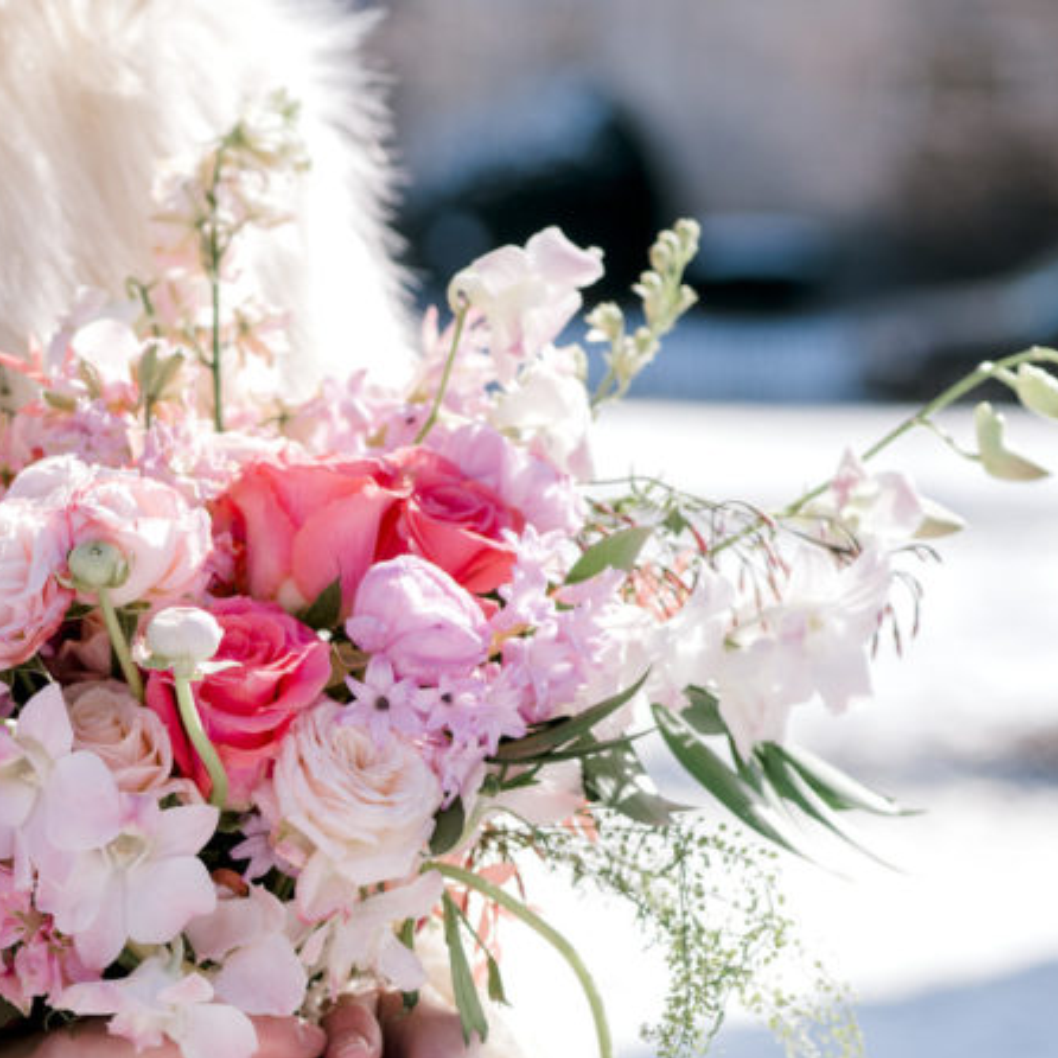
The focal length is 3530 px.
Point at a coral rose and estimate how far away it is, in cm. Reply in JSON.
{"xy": [245, 693], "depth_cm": 94.5}
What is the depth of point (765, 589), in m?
1.000
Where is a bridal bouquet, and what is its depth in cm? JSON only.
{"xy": [107, 779], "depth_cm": 92.3}
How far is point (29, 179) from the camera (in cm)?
124.0
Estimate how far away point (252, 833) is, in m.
0.975
